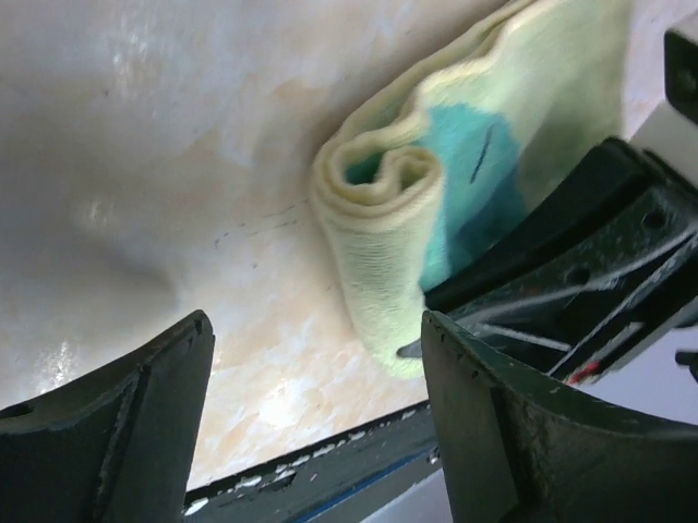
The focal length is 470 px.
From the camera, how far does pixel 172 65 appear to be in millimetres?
112

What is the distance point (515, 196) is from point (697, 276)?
0.282ft

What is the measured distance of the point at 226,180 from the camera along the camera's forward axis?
5.54 inches

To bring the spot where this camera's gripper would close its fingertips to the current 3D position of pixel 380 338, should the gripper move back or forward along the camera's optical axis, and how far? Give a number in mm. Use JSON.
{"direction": "forward", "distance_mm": 56}

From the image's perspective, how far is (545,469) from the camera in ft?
0.234

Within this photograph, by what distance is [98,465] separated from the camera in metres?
0.069

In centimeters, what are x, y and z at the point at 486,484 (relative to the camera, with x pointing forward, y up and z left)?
(9.5, -4.4, -2.7)

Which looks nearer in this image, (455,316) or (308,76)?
(308,76)

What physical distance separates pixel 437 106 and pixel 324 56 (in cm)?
4.8

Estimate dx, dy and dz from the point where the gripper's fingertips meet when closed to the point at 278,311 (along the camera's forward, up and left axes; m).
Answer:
(0.042, -0.001, 0.018)

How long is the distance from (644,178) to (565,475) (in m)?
0.167

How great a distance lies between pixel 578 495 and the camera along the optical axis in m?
0.063

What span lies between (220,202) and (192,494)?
0.147 metres

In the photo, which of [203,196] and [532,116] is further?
[532,116]

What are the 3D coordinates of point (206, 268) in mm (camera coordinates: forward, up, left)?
(152, -2, 47)

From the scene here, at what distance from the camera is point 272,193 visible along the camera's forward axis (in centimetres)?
15.6

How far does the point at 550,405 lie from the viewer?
0.080 meters

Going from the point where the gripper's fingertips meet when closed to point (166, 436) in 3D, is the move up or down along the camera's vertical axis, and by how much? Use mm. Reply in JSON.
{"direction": "down", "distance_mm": 19}

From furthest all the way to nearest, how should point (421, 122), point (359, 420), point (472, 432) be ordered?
point (359, 420) > point (421, 122) > point (472, 432)

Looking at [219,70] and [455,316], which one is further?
[455,316]

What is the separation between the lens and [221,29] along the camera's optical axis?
0.117 meters

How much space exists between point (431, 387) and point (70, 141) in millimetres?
114

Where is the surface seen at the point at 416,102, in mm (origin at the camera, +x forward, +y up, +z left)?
(158, 53, -22)

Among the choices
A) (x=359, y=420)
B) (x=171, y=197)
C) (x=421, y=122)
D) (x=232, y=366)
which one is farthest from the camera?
(x=359, y=420)

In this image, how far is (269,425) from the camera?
23.1 centimetres

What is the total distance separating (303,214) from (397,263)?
39 mm

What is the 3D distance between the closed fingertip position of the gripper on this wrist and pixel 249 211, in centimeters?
4.2
